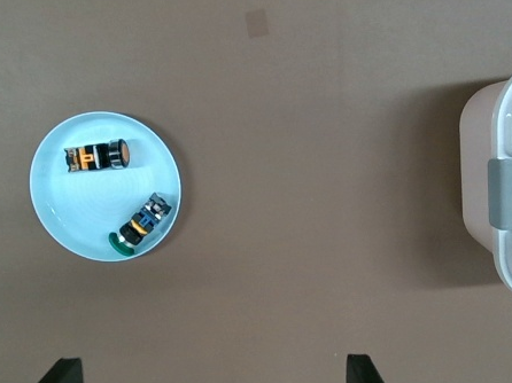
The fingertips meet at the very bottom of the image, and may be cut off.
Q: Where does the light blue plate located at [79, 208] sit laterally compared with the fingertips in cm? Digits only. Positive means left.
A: 20
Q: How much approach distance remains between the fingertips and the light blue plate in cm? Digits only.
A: 40
